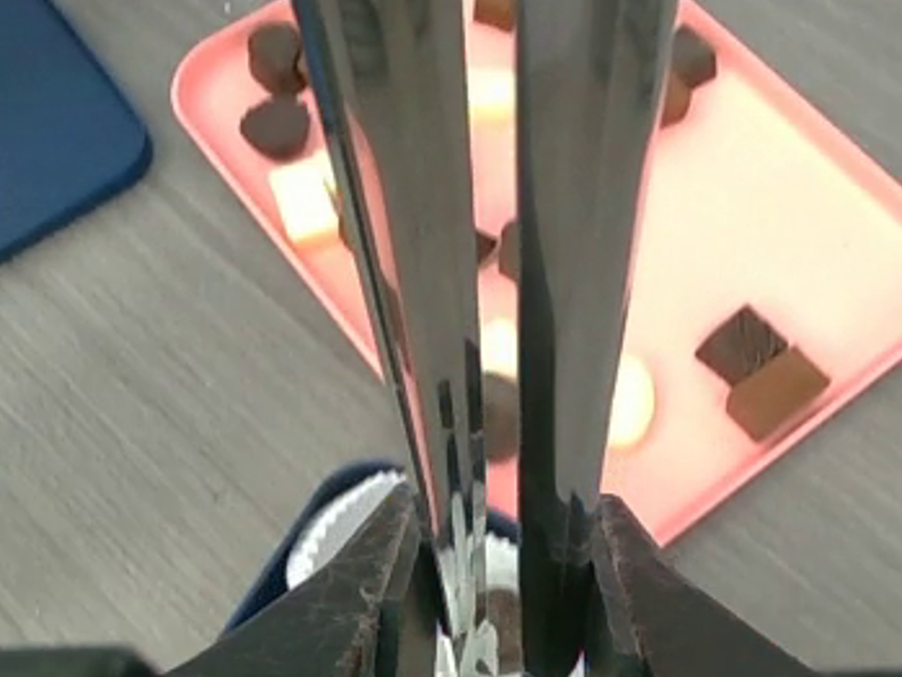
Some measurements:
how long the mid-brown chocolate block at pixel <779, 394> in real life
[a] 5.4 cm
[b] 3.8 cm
[b]
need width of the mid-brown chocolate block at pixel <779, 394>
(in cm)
2.3 cm.
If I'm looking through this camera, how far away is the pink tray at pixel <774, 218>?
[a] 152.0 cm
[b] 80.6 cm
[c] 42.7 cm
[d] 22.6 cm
[c]
